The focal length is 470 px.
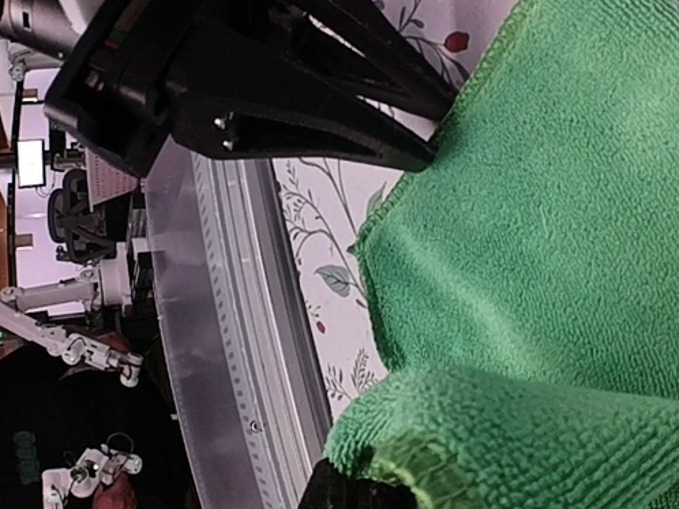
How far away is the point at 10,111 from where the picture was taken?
3.05m

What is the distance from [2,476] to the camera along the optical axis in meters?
0.70

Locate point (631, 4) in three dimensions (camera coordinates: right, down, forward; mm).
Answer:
(63, -54, 77)

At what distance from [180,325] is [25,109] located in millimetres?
3643

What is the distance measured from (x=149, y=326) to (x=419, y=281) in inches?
39.64

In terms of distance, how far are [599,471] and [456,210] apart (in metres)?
0.09

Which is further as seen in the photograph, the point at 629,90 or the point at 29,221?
the point at 29,221

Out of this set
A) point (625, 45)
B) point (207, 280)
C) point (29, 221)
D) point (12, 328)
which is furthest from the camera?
point (29, 221)

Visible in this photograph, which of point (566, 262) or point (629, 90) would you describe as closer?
point (629, 90)

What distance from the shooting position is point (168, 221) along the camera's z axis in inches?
23.16

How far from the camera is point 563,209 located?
10.6cm

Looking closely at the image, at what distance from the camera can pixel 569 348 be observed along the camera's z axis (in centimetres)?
10.8

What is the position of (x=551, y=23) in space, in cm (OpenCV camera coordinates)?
(5.0, -5.4, 9.3)

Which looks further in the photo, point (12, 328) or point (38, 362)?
point (38, 362)

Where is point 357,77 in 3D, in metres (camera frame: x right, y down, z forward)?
(0.006, -0.060, 0.150)

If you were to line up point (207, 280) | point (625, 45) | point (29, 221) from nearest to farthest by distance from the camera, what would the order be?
point (625, 45), point (207, 280), point (29, 221)

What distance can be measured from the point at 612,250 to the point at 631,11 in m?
0.06

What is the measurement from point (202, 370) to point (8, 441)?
2.118ft

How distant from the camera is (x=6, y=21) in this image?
115 mm

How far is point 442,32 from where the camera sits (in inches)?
5.67

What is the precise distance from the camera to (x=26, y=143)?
3003mm

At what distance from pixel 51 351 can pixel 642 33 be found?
0.99 m

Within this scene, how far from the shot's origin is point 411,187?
6.15 inches
